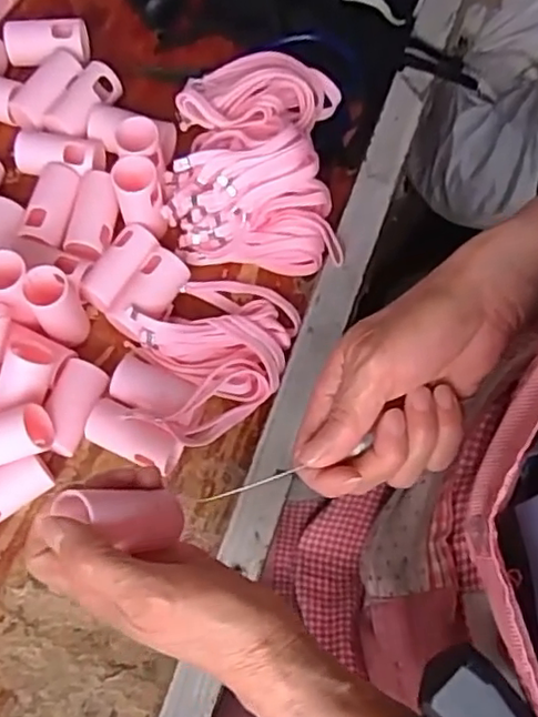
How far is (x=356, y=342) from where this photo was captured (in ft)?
1.101

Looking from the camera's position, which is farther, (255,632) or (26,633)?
(26,633)

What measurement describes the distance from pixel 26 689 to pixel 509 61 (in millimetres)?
897

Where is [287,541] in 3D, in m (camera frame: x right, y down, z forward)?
(0.013, 0.145, 0.505)

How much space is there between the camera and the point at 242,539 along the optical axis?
0.415 metres

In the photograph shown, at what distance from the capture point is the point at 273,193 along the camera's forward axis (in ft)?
1.608

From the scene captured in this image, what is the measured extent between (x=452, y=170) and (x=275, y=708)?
83.3 centimetres

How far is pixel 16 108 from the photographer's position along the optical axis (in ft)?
1.790

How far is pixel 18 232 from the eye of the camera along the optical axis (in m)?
0.500

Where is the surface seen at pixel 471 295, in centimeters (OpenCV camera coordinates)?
(9.6, -2.5, 33.8)

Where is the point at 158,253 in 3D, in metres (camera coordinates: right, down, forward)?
(-0.079, -0.067, 0.487)

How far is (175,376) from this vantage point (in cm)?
45.9

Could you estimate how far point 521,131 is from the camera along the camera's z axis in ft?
2.993

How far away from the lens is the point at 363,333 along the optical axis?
1.099 ft

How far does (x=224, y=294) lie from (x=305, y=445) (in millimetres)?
195

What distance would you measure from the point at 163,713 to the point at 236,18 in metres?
0.532

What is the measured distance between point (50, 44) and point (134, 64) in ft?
0.219

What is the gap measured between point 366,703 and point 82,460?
0.262m

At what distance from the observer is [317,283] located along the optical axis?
1.636 feet
